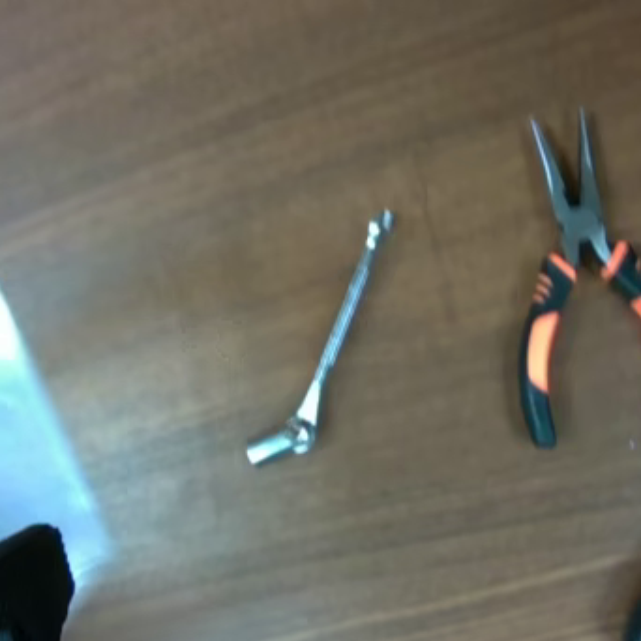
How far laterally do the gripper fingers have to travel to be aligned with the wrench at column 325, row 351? 20 mm left, approximately.
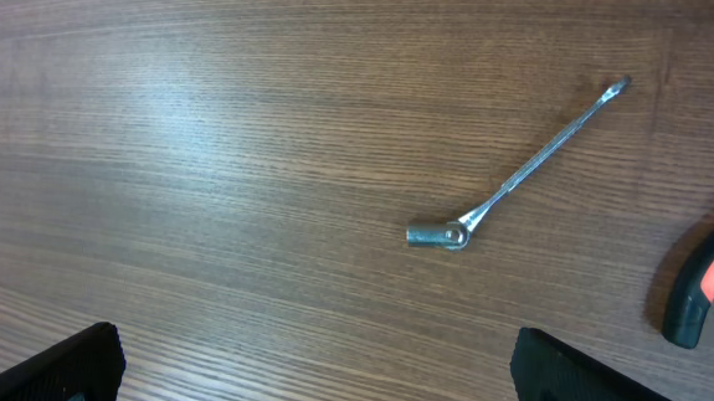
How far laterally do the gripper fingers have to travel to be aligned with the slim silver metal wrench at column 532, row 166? 120 mm right, approximately.
